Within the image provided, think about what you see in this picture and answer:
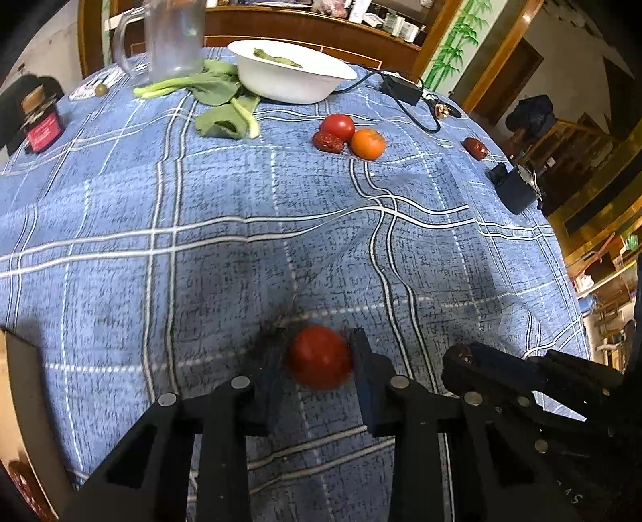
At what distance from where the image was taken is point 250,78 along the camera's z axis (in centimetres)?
19.1

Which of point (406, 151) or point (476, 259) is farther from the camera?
point (406, 151)

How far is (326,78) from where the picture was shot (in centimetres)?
18.9

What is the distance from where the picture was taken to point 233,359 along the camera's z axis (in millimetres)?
113

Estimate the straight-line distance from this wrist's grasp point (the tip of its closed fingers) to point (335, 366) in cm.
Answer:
2.9

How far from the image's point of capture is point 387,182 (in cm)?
20.1

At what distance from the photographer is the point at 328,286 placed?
0.146m

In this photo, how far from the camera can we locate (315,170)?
0.186 m

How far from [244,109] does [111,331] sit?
0.714 feet

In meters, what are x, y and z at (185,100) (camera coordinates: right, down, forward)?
(-0.150, -0.188, 0.195)

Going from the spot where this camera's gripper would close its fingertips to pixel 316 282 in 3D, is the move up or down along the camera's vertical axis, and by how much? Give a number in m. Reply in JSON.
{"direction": "up", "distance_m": 0.028}

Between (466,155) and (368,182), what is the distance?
0.760 ft

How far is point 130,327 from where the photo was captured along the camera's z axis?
0.104 m

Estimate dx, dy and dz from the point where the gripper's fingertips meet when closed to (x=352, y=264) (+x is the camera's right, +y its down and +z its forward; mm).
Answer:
(21, -39, 26)

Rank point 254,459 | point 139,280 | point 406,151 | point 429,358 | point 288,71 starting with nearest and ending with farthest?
point 254,459 → point 139,280 → point 429,358 → point 288,71 → point 406,151

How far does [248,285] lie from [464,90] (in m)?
1.070

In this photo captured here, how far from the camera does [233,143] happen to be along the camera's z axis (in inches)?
6.74

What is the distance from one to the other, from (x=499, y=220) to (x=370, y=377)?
28.4 cm

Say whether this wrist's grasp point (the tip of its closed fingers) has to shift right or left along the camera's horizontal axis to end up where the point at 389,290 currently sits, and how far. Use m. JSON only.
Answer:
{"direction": "right", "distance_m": 0.045}

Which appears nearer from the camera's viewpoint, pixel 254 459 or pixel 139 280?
pixel 254 459

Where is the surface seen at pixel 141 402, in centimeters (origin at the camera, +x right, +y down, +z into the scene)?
(-9.2, 6.8, 8.8)

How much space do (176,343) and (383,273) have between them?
131 mm

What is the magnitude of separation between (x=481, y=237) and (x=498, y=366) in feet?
0.440

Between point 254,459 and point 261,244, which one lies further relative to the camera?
point 261,244

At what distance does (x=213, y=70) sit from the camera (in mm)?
217

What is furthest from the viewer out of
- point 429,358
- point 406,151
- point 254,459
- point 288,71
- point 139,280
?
point 406,151

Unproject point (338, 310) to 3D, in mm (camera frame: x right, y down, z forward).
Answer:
(10, 23, 141)
